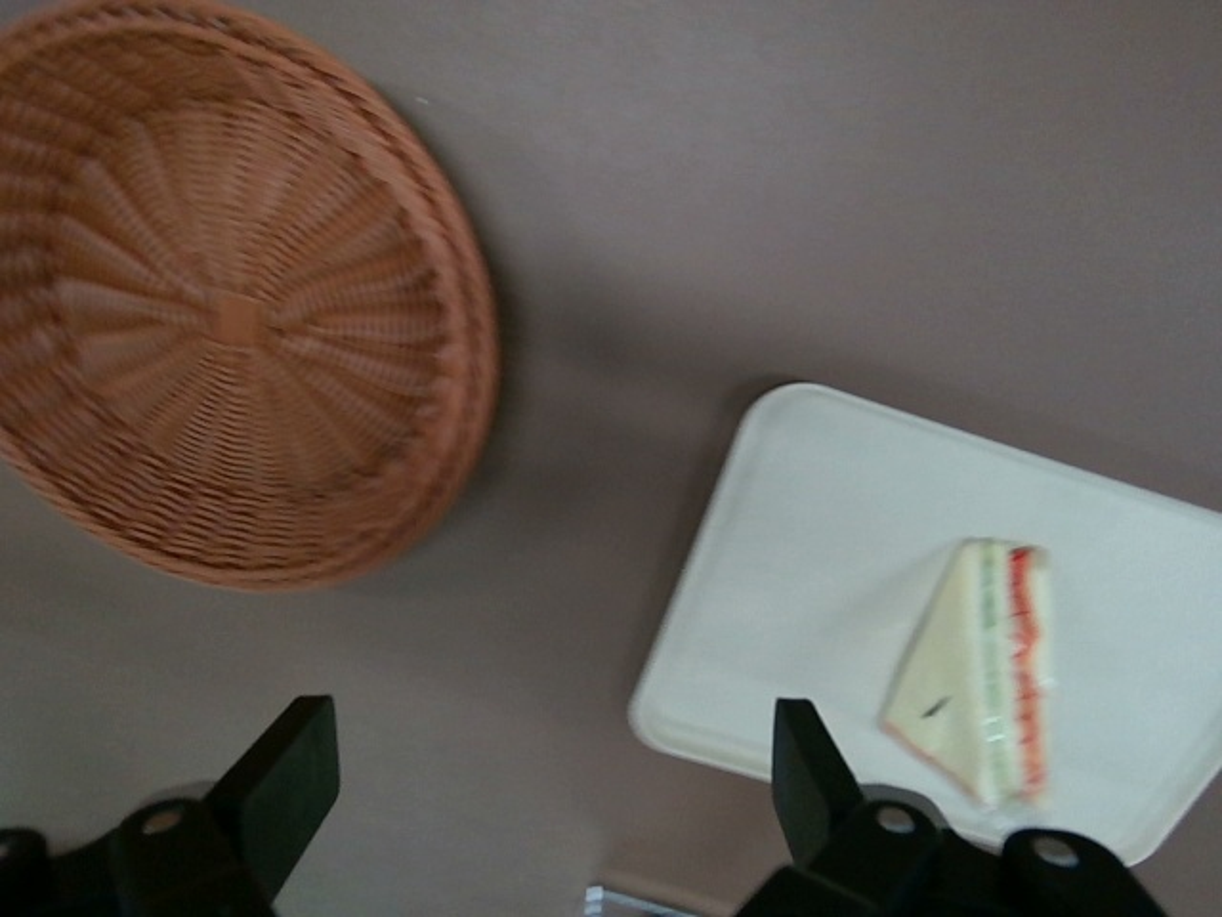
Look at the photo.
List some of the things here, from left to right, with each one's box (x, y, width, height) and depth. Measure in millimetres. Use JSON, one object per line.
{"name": "brown wicker basket", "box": [0, 0, 496, 590], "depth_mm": 404}
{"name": "white tray", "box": [630, 384, 592, 480], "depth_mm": 443}

